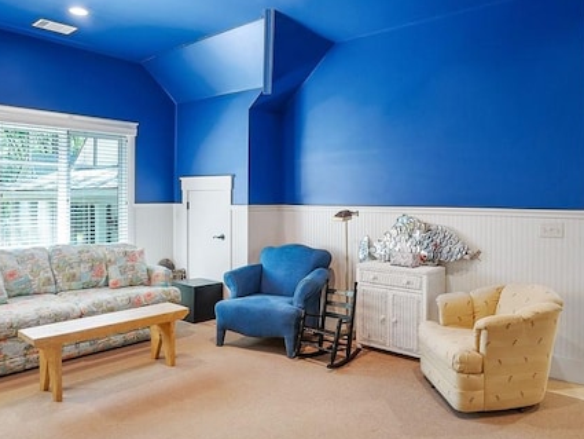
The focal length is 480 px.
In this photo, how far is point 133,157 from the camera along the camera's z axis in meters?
5.67

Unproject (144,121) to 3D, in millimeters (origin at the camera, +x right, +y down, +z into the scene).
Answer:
(-1787, -1187, 5765)

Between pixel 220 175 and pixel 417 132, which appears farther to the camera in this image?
pixel 220 175

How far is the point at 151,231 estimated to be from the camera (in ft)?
19.3

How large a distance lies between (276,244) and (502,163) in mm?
2585

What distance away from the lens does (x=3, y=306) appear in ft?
12.6

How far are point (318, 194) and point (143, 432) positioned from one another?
9.94 ft

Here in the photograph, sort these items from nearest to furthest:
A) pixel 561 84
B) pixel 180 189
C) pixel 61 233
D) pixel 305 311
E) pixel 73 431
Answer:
pixel 73 431 < pixel 561 84 < pixel 305 311 < pixel 61 233 < pixel 180 189

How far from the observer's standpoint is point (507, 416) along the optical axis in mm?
3051

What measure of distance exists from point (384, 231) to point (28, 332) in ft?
10.1

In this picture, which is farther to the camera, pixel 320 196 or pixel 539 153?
pixel 320 196

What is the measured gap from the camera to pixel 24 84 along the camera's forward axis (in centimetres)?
468

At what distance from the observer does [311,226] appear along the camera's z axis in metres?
5.22

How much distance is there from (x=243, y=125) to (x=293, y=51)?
0.99 metres

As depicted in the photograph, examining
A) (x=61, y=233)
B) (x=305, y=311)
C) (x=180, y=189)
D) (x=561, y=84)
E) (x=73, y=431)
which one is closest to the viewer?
(x=73, y=431)

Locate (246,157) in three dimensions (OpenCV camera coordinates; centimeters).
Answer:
(-50, -68, 523)

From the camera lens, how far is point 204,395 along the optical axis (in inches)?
130

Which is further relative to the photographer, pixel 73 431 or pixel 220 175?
pixel 220 175

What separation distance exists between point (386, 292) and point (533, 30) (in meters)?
2.38

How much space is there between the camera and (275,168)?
18.0ft

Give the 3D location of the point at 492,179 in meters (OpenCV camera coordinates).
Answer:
(1.64, -0.33, 3.96)

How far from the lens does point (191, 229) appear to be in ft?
19.2

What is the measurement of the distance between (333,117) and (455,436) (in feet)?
10.5
